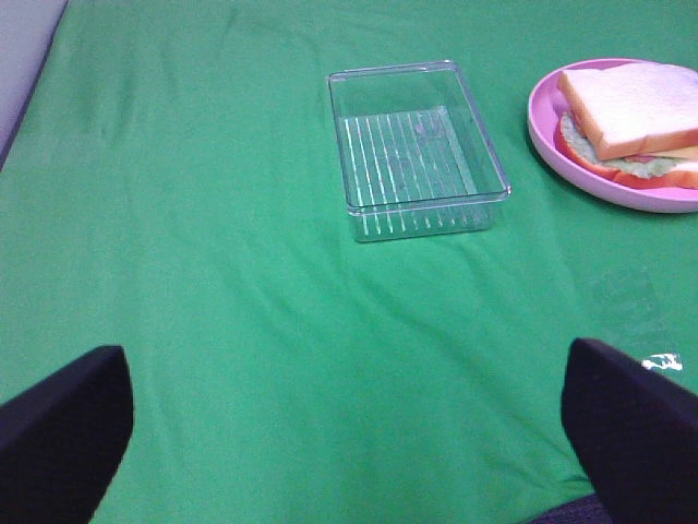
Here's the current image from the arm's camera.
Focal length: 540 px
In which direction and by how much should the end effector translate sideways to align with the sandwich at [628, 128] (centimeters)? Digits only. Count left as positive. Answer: -24.8
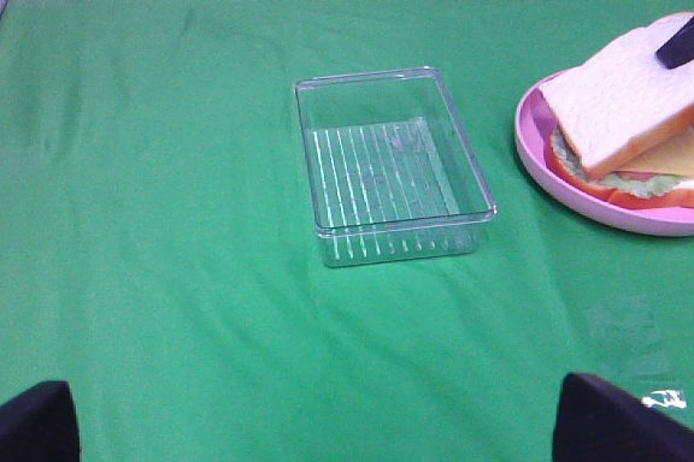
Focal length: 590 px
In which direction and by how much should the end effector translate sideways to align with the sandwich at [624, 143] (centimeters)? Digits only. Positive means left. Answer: -24.3
